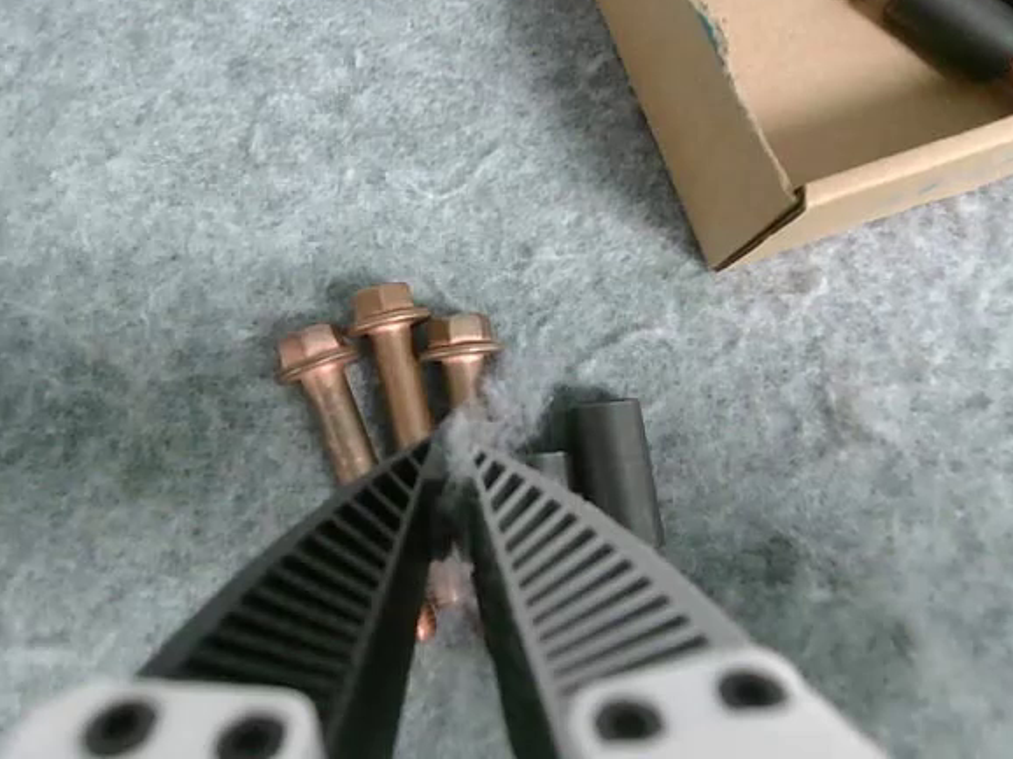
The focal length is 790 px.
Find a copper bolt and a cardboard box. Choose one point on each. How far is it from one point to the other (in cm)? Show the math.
Copper bolt: at (460, 339), depth ~ 18.2 cm
Cardboard box: at (800, 123), depth ~ 21.1 cm
Offset across the image ~ 10.6 cm
Depth offset = 21.1 - 18.2 = 2.9 cm
Total distance = sqrt(offset across the image**2 + depth offset**2) = sqrt(10.6**2 + 2.9**2) = 11.0 cm
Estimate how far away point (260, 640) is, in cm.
8.7
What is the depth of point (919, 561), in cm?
19.0
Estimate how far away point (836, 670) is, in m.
0.184
